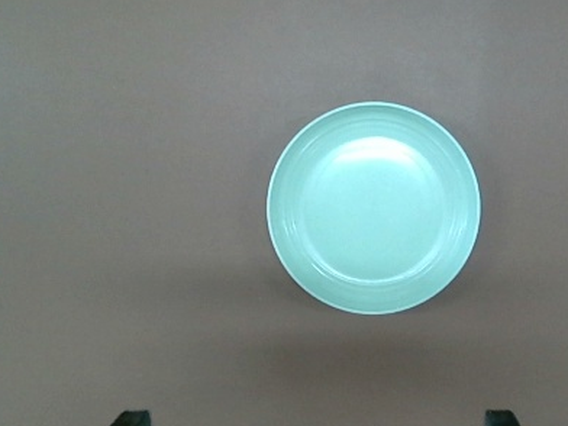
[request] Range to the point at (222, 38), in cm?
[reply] Its depth is about 55 centimetres.
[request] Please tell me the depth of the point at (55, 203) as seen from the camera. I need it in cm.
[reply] The depth is 58 centimetres.
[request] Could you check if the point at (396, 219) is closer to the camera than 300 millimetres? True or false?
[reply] False
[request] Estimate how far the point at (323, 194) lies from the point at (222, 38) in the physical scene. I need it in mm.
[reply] 178 millimetres or so.
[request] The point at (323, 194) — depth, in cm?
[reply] Somewhere near 54 centimetres.
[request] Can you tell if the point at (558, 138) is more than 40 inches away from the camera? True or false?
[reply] False
